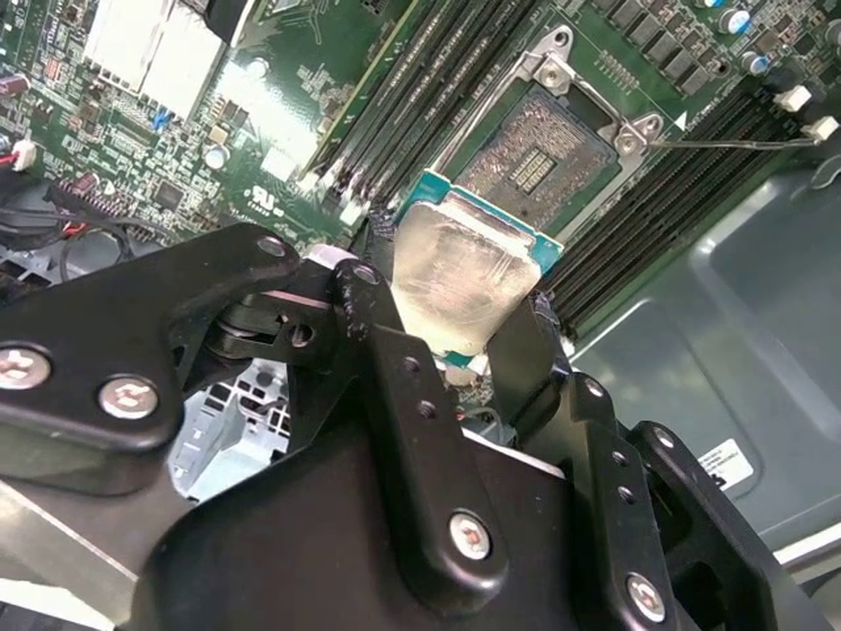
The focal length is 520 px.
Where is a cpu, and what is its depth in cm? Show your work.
Pixel: (464, 278)
Opposite edges: (394, 237), (514, 307)
Apparent size = √((514 - 394)² + (307 - 237)²) = 139 px
Real size ≈ 4.0 cm
Depth = focal length × real size / apparent size = 520 × 4.0 / 139 = 15.0 cm
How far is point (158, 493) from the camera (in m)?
0.06
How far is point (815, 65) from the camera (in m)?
0.21
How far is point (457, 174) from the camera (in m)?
0.24
